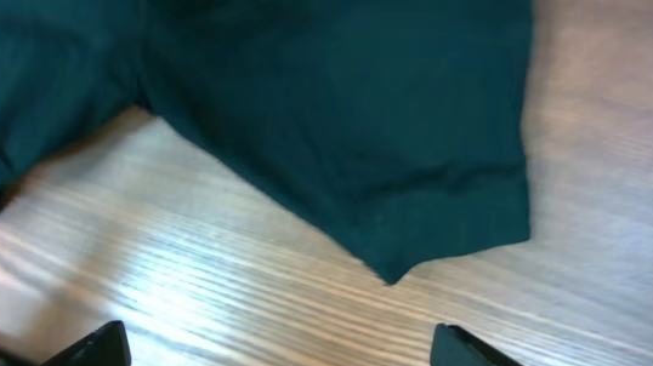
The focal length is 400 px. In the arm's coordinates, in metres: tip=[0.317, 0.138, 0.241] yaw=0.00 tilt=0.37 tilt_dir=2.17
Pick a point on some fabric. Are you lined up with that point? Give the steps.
Fabric: at (342, 84)
Where the gripper would land: (350, 206)
Offset right in the picture ≈ -0.009 m
Offset up in the picture ≈ 0.096 m
Picture right, in the arm's axes = (cos(yaw), sin(yaw)) = (cos(0.00), sin(0.00)) = (1.000, 0.000)
Picture up, in the arm's axes = (-sin(yaw), cos(yaw)) = (0.000, 1.000)
Move = offset right · picture right + offset up · picture up = -0.009 · (1.000, 0.000) + 0.096 · (0.000, 1.000) = (-0.009, 0.096) m
Goal = tip + move = (0.317, 0.138) + (-0.009, 0.096) = (0.308, 0.234) m
Distance to move = √((-0.009)² + 0.096²) = 0.096 m
Lined up (within 0.02 m)? 0.096 ≥ 0.02, so no
